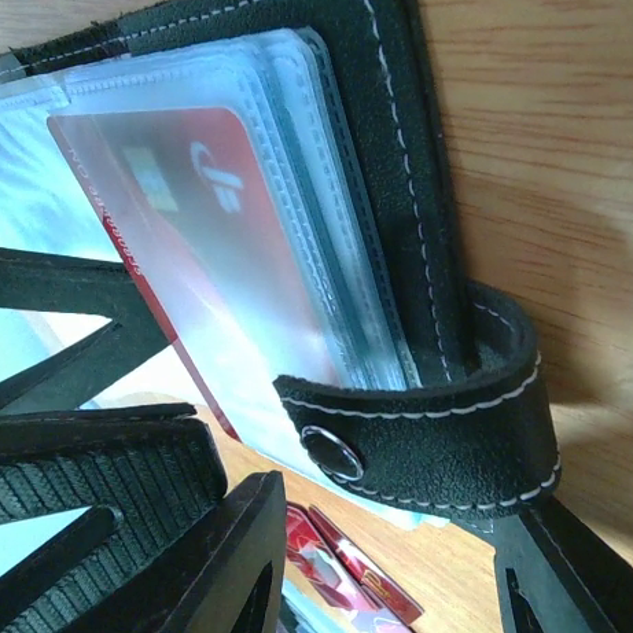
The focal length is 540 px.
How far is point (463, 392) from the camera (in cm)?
5.7
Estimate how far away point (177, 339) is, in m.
0.130
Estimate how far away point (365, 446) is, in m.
0.066
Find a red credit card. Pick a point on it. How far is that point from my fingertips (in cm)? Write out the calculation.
Where the fingertips would meet: at (389, 499), depth ≈ 9.5 cm
Red credit card: at (367, 573), depth ≈ 19.6 cm
Forward = object depth − fingertip depth = 19.6 − 9.5 = 10.1 cm
Right of the fingertips ≈ -0.7 cm
Down from the fingertips ≈ 6.3 cm
Total distance = √(forward² + right² + down²) = √(10.1² + (-0.7)² + 6.3²) = 11.9 cm
